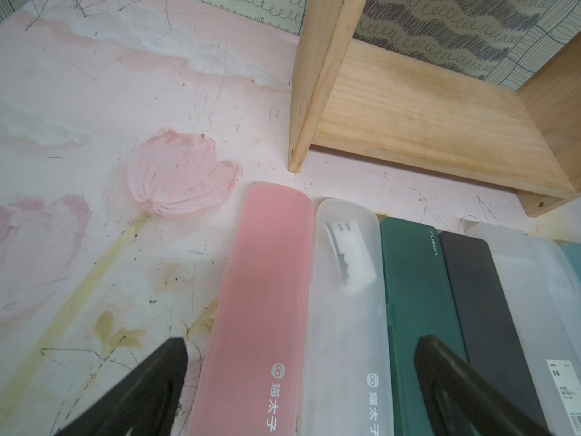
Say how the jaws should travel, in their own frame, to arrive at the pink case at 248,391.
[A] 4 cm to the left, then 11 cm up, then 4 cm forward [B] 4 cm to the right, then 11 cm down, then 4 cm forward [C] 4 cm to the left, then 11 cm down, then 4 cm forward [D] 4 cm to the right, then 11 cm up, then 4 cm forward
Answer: C
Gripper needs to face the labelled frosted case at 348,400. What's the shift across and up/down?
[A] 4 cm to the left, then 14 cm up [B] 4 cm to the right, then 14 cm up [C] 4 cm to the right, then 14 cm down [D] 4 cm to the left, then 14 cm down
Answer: C
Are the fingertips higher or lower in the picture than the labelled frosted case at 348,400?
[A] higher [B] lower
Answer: A
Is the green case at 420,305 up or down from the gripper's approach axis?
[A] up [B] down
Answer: B
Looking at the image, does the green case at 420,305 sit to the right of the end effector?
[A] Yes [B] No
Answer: A
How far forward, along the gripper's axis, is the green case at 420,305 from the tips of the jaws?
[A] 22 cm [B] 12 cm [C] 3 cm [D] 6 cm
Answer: B
